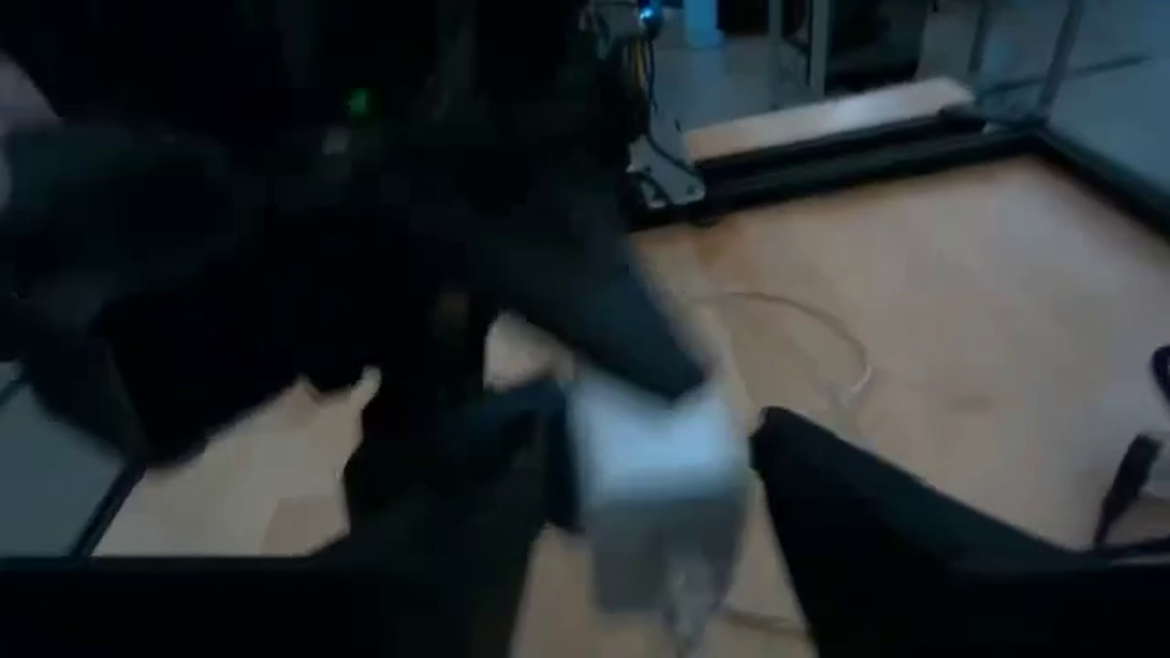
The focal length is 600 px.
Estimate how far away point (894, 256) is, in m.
0.44
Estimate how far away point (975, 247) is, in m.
0.43
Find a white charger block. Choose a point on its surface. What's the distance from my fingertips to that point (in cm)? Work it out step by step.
Where the fingertips would meet: pixel (648, 432), depth ≈ 10.9 cm
White charger block: pixel (660, 450), depth ≈ 9.5 cm
Forward = object depth − fingertip depth = 9.5 − 10.9 = -1.4 cm
Right of the fingertips ≈ 0.1 cm
Down from the fingertips ≈ 0.1 cm
Straight-line distance = √(forward² + right² + down²) = √((-1.4)² + 0.1² + 0.1²) = 1.4 cm
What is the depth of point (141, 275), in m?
0.11
